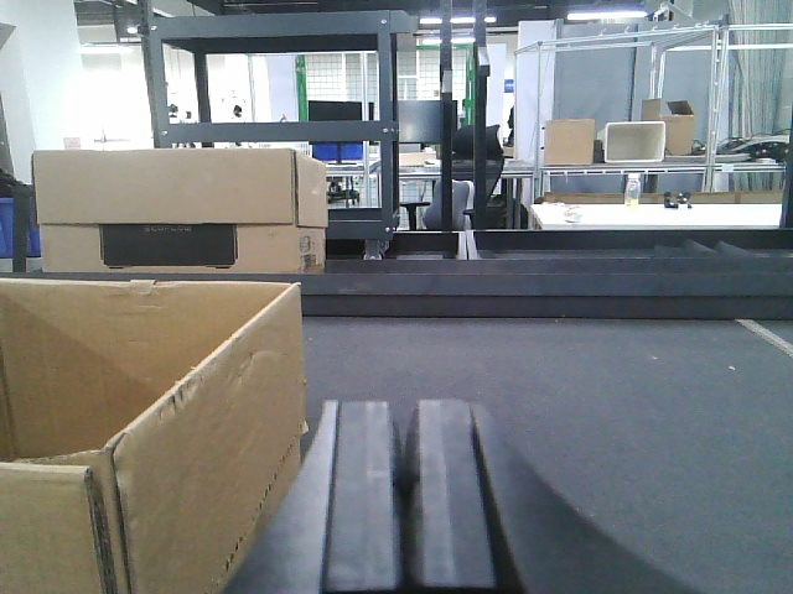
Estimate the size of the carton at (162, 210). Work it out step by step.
Real span: about 51.8 cm
Edges: (39, 210), (326, 210)
Span in pixels = 326 - 39 = 287 px
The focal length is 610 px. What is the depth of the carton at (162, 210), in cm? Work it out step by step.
Depth = focal length * real span / span in pixels = 610 * 51.8 / 287 = 110.1 cm
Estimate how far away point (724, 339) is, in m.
0.917
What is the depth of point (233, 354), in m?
0.389
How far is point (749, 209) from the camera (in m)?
2.529
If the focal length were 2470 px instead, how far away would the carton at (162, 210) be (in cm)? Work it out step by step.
Depth = focal length * real span / span in pixels = 2470 * 51.8 / 287 = 445.8 cm
